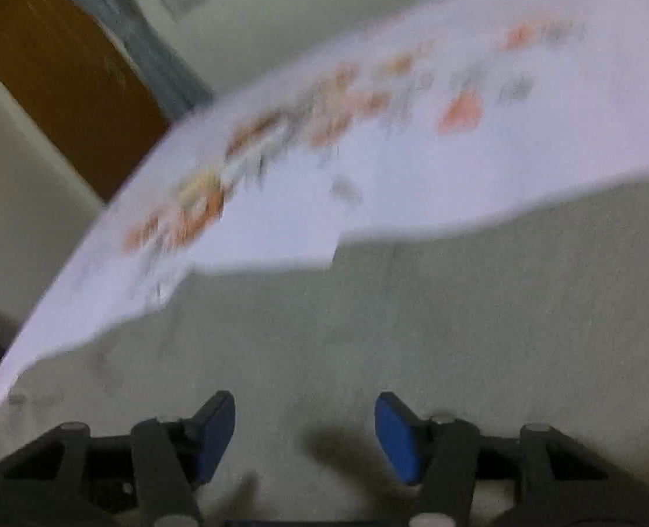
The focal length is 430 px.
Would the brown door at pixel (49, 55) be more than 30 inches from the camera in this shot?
yes

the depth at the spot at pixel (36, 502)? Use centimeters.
4.9 centimeters

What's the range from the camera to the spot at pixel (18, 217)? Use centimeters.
204.0 centimeters

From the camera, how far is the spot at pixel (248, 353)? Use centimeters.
28.0 centimeters

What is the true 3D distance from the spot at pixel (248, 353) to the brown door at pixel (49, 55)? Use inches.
97.4 inches

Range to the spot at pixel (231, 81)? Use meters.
1.957 meters

